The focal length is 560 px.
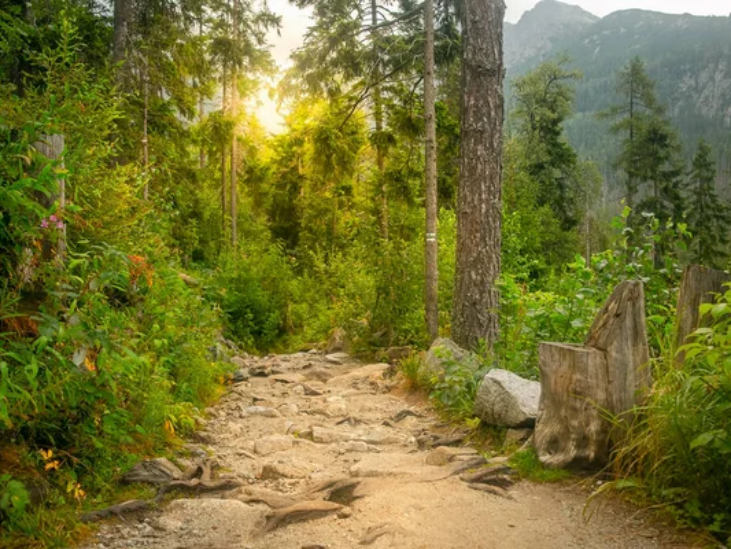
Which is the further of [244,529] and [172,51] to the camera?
[172,51]

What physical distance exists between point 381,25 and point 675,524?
10246 millimetres

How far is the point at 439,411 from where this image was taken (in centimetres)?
729

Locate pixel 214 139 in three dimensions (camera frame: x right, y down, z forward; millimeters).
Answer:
(-6361, -5707, 23721)

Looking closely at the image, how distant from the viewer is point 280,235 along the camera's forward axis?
29.6 m

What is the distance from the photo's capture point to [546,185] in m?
33.7

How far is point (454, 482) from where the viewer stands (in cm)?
444

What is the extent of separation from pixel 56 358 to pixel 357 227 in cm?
1382

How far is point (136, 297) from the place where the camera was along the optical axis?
5.73 meters

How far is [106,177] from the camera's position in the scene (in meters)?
6.08

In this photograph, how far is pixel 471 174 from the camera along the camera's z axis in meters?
8.42

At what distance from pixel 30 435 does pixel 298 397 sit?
549 centimetres

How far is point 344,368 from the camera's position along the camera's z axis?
1166cm

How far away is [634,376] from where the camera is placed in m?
4.26

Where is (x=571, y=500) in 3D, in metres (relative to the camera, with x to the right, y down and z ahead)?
(1.49, 1.63, 3.99)

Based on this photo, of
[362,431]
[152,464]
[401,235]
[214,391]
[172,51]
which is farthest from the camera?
[401,235]

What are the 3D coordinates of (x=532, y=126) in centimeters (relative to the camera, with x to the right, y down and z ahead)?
(1091, -961, 3607)

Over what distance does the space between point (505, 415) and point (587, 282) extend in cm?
184

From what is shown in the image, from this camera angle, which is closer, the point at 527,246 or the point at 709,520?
the point at 709,520

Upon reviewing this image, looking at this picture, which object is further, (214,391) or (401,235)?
(401,235)

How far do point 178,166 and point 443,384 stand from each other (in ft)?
52.0

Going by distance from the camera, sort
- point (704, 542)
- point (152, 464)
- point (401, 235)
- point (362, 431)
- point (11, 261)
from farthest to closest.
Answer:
point (401, 235) > point (362, 431) > point (152, 464) > point (11, 261) > point (704, 542)

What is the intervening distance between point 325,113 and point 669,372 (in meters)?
10.1
